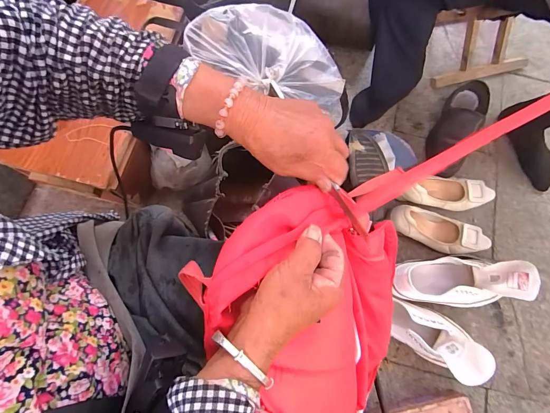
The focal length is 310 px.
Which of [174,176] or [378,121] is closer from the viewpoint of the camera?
[174,176]

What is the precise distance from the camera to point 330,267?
27.1 cm

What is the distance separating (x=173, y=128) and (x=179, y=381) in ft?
0.718

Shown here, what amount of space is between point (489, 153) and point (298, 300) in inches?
32.16

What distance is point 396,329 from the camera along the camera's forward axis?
2.075 feet

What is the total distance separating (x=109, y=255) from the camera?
1.093 ft

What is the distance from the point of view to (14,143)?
0.278 meters

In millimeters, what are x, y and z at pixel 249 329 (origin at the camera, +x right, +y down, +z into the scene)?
(-20, 96, 240)

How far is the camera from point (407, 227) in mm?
723

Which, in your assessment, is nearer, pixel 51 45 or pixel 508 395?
pixel 51 45

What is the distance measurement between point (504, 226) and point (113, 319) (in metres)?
0.884

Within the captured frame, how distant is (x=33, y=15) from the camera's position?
0.744 ft

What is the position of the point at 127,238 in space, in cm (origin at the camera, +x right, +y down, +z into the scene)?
(-17.1, 3.7, 35.8)

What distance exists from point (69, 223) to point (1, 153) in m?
0.350

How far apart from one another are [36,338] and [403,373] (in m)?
0.695

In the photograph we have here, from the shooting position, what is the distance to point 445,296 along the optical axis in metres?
0.631

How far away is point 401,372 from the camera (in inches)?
26.54

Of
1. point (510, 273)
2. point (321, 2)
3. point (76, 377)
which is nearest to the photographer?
point (76, 377)

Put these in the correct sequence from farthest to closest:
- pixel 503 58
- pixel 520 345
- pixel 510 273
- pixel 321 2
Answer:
pixel 503 58
pixel 321 2
pixel 520 345
pixel 510 273

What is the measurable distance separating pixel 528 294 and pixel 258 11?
0.748 m

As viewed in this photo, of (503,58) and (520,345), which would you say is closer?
(520,345)

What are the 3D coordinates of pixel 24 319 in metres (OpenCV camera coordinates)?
(-0.174, 0.079, 0.215)

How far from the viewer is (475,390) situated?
2.211ft
